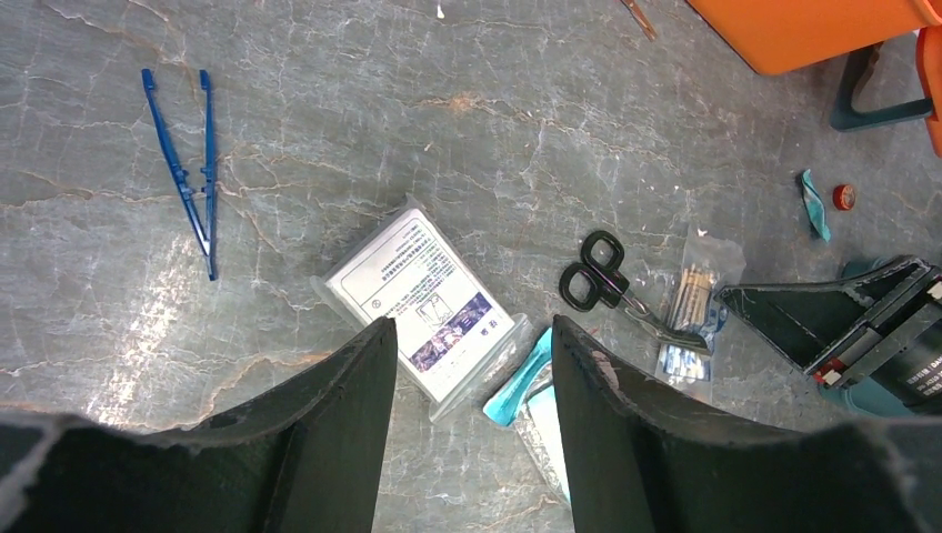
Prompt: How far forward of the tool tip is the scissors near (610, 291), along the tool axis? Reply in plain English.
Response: The fingertips would draw level with the scissors near (610, 291) after a forward move of 0.130 m.

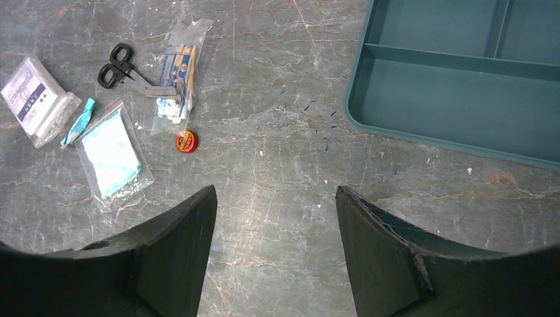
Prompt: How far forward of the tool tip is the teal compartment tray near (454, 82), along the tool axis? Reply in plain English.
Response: The fingertips would draw level with the teal compartment tray near (454, 82) after a forward move of 0.132 m.

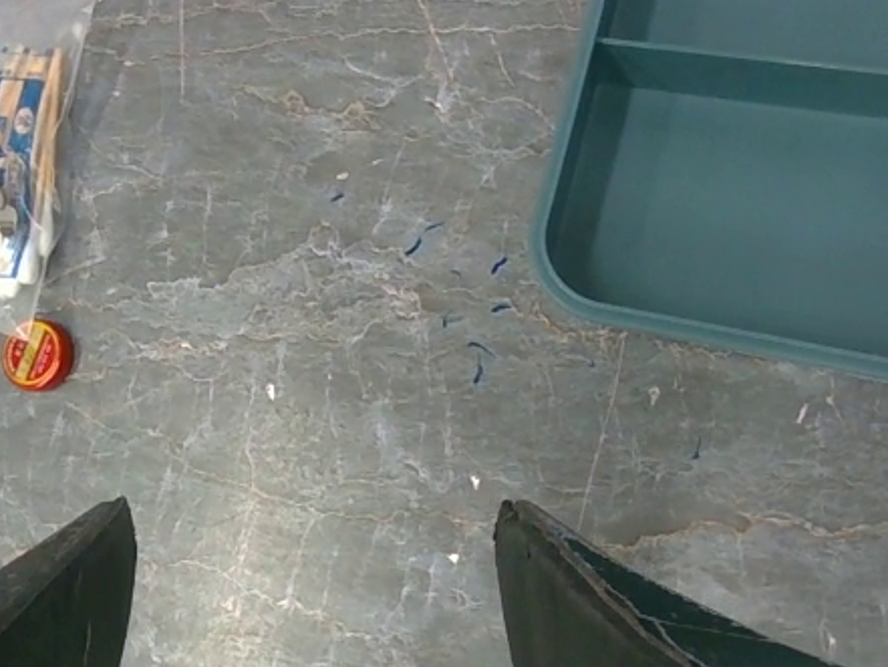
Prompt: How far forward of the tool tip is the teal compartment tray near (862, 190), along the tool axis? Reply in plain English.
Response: The fingertips would draw level with the teal compartment tray near (862, 190) after a forward move of 0.121 m.

